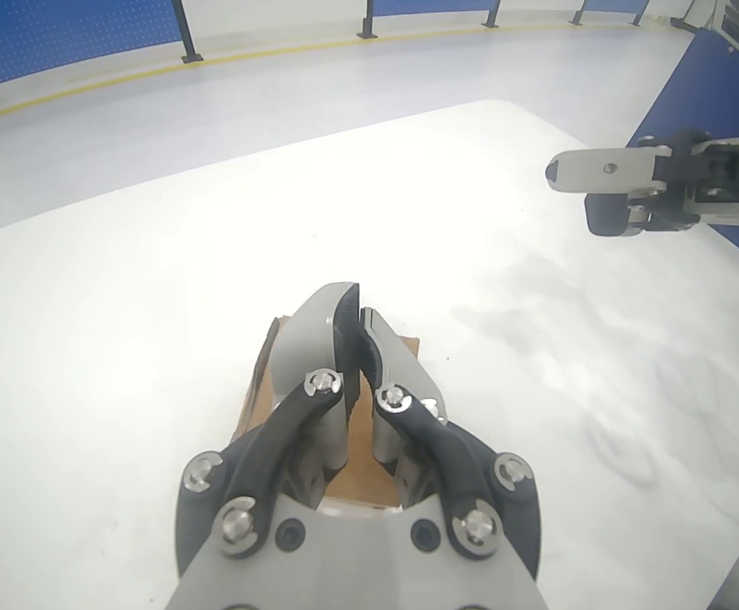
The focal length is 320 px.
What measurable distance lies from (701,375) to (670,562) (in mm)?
169

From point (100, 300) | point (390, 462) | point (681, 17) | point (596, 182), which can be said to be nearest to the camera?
point (390, 462)

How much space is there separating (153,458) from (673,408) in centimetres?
40.2

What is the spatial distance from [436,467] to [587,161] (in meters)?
0.175

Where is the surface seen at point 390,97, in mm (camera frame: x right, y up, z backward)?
(132, 1283, -1981)

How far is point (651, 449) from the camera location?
230 mm

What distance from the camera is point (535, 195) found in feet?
1.347

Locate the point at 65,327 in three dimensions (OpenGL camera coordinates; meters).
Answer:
(-0.260, -0.019, -0.255)

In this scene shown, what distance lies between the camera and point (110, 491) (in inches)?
7.46

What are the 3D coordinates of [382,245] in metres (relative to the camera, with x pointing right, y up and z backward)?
(0.014, 0.062, -0.338)

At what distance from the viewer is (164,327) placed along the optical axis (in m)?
0.262

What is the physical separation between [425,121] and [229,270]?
1.304ft

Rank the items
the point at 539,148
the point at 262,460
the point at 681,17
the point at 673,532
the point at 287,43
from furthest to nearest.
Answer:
1. the point at 681,17
2. the point at 287,43
3. the point at 539,148
4. the point at 673,532
5. the point at 262,460

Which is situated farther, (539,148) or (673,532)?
(539,148)

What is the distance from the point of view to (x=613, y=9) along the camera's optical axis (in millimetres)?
3266

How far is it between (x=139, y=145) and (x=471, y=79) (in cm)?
215.1

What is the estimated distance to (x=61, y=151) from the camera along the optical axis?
150.1 centimetres

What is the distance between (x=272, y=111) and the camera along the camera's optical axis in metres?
1.814

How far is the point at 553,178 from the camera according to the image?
172 millimetres

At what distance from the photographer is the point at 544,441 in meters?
0.230

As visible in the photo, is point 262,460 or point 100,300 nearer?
point 262,460

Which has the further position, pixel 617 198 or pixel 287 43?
pixel 287 43

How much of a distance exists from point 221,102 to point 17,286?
2.041 meters
